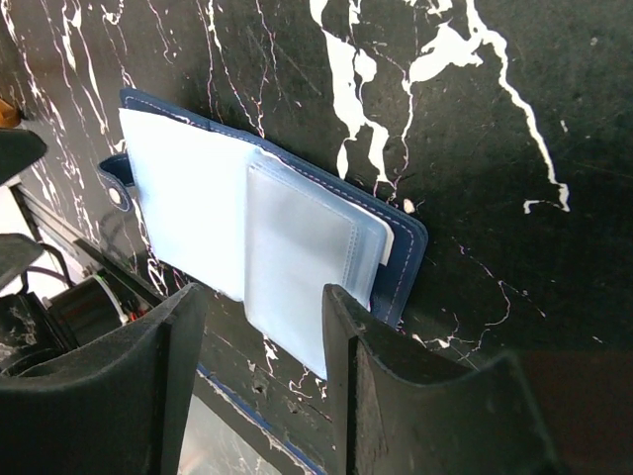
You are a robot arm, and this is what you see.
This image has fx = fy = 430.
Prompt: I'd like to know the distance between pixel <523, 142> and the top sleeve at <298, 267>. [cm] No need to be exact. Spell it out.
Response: nine centimetres

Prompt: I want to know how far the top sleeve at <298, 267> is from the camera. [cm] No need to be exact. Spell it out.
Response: seventeen centimetres

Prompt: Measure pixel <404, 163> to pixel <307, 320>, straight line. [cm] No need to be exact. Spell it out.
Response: eight centimetres

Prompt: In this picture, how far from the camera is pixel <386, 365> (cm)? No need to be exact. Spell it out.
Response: eight centimetres

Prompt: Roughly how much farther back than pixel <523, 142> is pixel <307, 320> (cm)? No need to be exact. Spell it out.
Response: eight centimetres

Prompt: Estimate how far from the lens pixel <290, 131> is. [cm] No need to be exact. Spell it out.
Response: sixteen centimetres

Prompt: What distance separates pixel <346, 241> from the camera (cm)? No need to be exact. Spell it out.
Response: fifteen centimetres

